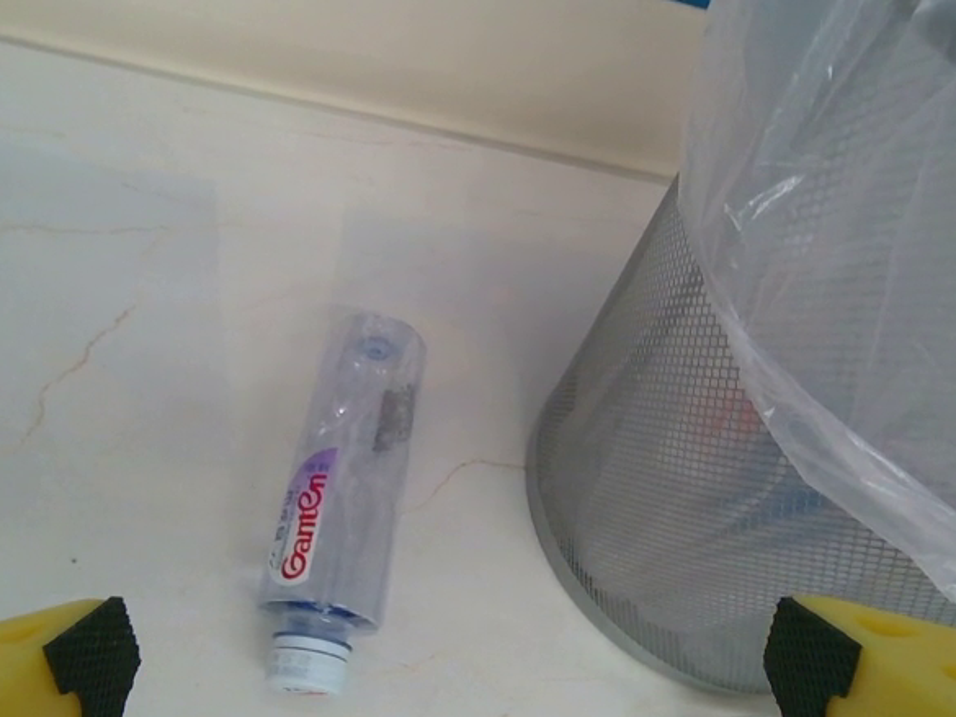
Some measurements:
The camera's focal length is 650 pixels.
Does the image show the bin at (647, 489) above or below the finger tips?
The bin at (647, 489) appears above the finger tips in the image.

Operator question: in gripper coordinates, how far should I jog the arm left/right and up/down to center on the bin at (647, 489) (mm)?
It's 91 millimeters right and 89 millimeters down.

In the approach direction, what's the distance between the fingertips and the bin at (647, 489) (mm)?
Something like 167 millimeters.

